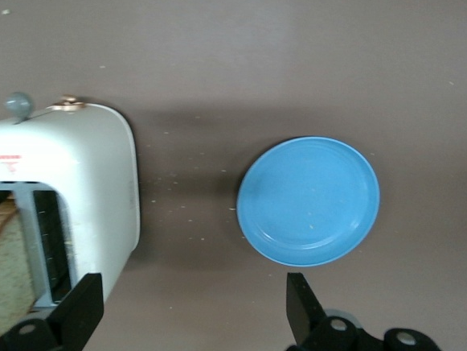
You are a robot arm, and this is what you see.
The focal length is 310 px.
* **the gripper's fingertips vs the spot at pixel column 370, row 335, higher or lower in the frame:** higher
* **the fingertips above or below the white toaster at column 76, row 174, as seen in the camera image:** below
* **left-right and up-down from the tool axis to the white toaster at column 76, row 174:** left: 11.6 centimeters / up: 4.0 centimeters
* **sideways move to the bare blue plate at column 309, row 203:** right: 14.6 centimeters
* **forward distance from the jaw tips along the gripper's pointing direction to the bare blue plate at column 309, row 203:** 28.8 centimeters
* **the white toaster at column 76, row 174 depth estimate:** 28.1 centimeters
